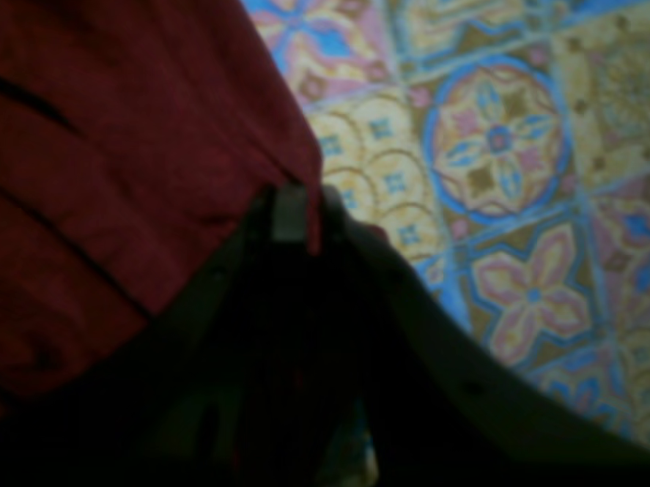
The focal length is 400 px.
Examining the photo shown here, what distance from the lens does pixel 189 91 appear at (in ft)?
0.524

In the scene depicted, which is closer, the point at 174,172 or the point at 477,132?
the point at 174,172

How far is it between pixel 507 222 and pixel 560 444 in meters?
0.191

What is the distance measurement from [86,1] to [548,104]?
0.228 metres

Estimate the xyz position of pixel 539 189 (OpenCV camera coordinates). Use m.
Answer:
(0.117, -0.030, 0.227)

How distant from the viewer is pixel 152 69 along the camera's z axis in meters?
0.157

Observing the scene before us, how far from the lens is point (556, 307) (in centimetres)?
23.6

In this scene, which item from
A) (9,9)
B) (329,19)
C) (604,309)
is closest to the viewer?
(9,9)

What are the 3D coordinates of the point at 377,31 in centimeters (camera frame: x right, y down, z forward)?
(2.5, -10.5, 19.9)

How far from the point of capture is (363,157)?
0.666 ft

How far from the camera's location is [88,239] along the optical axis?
16.0 cm

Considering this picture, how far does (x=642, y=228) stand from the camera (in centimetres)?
24.4

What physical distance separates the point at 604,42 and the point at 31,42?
11.15 inches

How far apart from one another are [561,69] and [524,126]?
1.52 inches

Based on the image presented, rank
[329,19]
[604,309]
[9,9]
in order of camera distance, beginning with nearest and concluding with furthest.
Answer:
[9,9] < [329,19] < [604,309]

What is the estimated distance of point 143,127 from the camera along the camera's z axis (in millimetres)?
159

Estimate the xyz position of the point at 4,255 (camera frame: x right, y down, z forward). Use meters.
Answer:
(-0.128, 0.005, 0.152)

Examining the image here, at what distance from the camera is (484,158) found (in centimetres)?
21.8

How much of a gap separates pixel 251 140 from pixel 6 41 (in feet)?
0.331

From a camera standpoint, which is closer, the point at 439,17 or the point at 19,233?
the point at 19,233

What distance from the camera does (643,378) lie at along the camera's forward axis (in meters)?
0.254

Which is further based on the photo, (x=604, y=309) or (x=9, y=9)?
(x=604, y=309)

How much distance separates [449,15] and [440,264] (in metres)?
0.128
